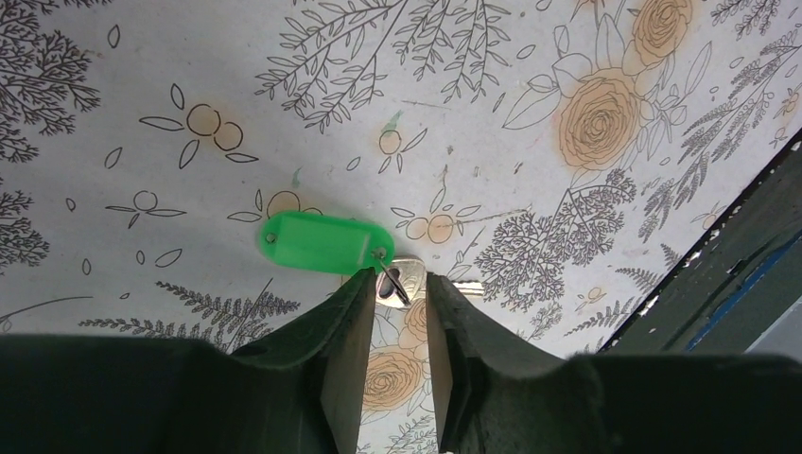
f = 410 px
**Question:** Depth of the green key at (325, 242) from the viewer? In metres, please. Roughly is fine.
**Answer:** 0.15 m.

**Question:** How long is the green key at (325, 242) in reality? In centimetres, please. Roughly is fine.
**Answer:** 5 cm.

